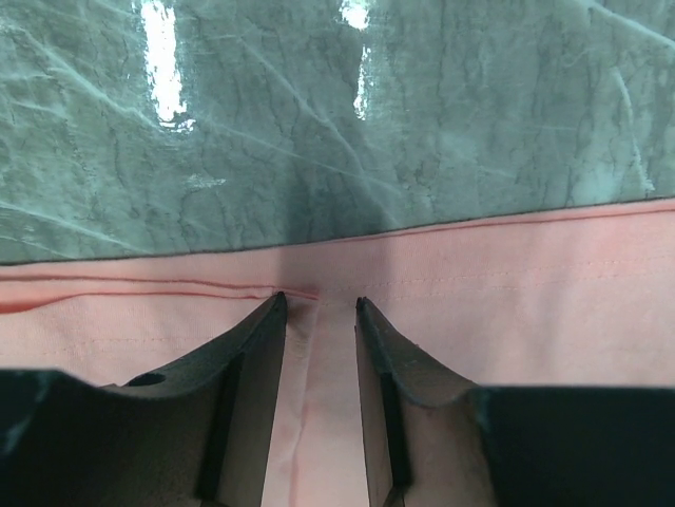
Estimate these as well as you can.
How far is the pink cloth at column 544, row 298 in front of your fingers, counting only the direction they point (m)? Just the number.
0.009
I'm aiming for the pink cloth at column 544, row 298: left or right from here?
right
